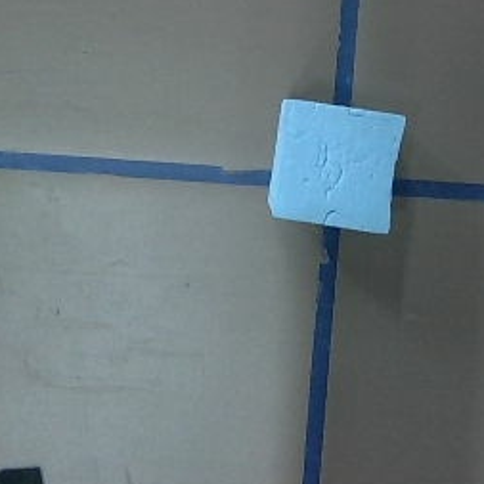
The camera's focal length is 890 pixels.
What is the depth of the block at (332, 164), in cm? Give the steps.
Actual size ≈ 5.9 cm
Opposite edges: (273, 156), (393, 174)
Apparent size = √((393 - 273)² + (174 - 156)²) = 121 px
Depth = focal length · actual size / apparent size = 890 · 5.9 / 121 = 43.4 cm
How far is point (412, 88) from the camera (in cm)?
49.0
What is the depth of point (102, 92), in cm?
49.4
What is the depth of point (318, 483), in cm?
50.9
